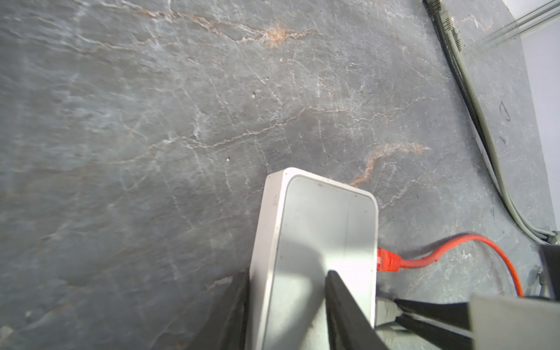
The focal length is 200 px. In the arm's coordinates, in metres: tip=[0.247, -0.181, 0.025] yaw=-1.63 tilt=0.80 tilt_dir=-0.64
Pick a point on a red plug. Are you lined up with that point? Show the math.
Red plug: pixel (389, 260)
Where the gripper would land if lowered straight down: (281, 286)
Error right in the picture ≈ 0.087 m
Error up in the picture ≈ 0.001 m
Picture right, in the arm's axes = (cos(yaw), sin(yaw)) = (cos(-1.63), sin(-1.63)) = (-0.059, -0.998)
Picture up, in the arm's axes = (-sin(yaw), cos(yaw)) = (0.998, -0.059)
Move = error right × picture right + error up × picture up = 0.087 × (-0.059, -0.998) + 0.001 × (0.998, -0.059) = (-0.004, -0.087) m
Goal = tip + move = (0.247, -0.181) + (-0.004, -0.087) = (0.243, -0.268) m
Length of the move = √((-0.004)² + (-0.087)²) = 0.087 m
Lined up (within 0.02 m)? 0.087 ≥ 0.02, so no
